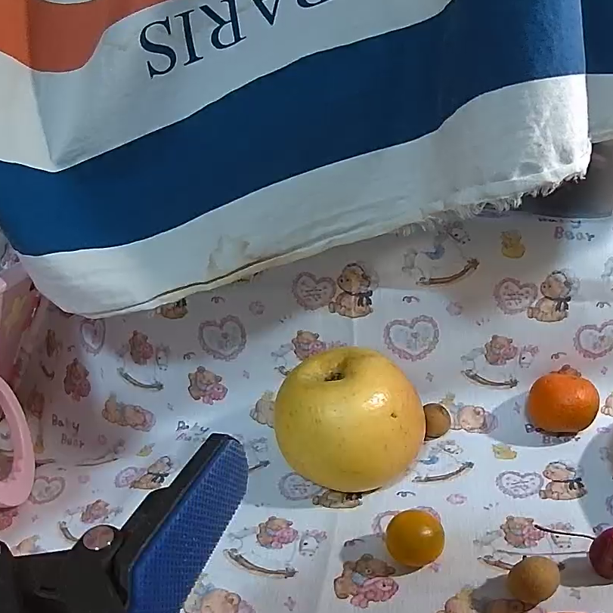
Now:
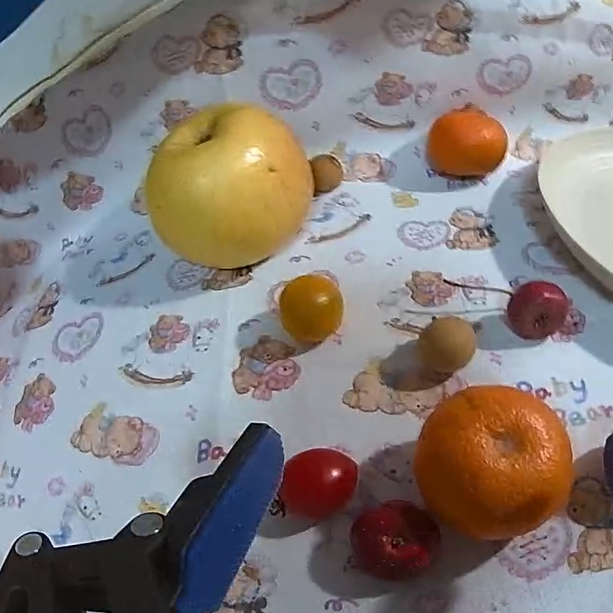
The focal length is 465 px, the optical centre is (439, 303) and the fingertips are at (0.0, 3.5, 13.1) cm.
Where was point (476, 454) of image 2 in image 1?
out of view
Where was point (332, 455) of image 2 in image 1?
out of view
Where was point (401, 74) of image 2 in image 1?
[509, 337]
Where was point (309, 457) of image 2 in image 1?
out of view
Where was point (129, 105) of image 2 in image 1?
[265, 325]
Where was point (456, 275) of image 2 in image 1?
[546, 521]
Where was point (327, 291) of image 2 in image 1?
[431, 526]
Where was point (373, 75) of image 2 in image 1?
[484, 337]
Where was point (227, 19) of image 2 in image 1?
[361, 269]
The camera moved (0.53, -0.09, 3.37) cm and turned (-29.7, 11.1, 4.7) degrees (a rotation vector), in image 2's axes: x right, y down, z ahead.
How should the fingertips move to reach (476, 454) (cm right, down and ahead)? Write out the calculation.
Same point in image 1: out of view, so can't triangulate
Depth ≈ 12.4 cm
Right of the camera ≈ 1.0 cm
Down from the camera ≈ 4.2 cm
Offset = (right, down, depth) − fingertips = (1.0, 4.2, 12.4) − (0.0, 3.5, 13.1) = (1.0, 0.7, -0.7) cm
Would the fingertips close on that exact spot? yes
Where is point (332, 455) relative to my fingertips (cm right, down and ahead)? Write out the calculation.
Same point in image 1: out of view, so can't triangulate
Depth ≈ 14.6 cm
Right of the camera ≈ -3.6 cm
Down from the camera ≈ 5.1 cm
Offset = (right, down, depth) − fingertips = (-3.6, 5.1, 14.6) − (0.0, 3.5, 13.1) = (-3.6, 1.6, 1.5) cm
Would the fingertips close on that exact spot? no
